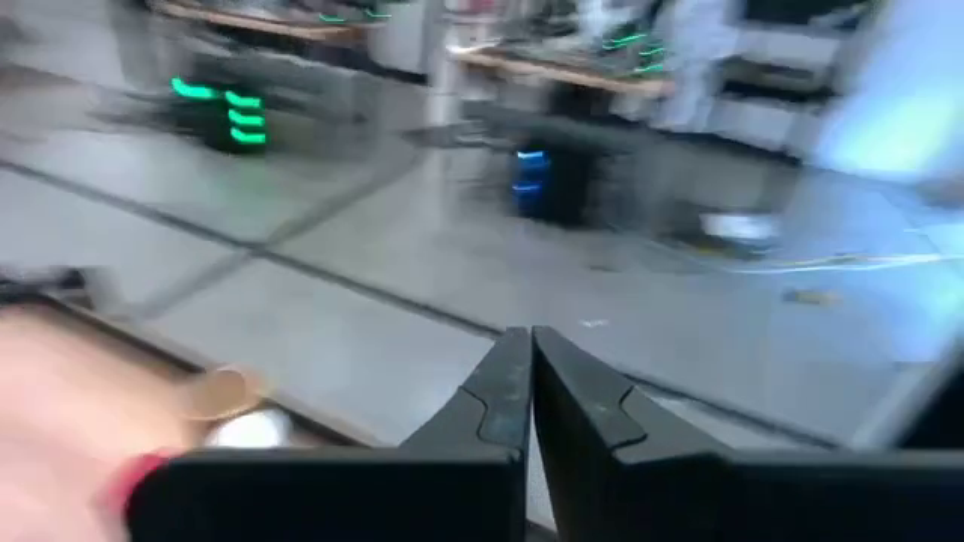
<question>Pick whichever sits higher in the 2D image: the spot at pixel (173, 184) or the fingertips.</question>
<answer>the spot at pixel (173, 184)</answer>
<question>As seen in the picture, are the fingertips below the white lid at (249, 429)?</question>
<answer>no</answer>
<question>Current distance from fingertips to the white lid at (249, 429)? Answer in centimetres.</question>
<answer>32.3 centimetres</answer>
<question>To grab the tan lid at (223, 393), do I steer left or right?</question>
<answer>left</answer>
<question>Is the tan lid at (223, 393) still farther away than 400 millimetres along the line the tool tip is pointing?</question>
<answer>no</answer>
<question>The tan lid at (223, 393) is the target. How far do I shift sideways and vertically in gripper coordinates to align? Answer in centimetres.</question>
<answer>left 21.7 centimetres; down 17.6 centimetres</answer>
